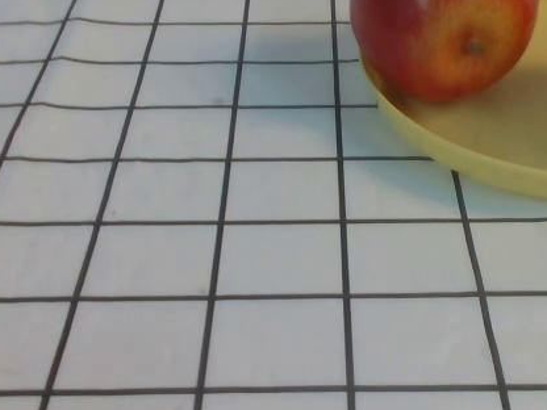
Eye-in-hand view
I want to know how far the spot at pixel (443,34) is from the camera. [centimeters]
about 32.0 cm
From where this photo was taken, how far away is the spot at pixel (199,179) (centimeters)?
about 34.1 cm
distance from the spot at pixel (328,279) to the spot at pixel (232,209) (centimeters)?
about 5.6 cm
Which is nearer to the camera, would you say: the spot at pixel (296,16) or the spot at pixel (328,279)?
the spot at pixel (328,279)
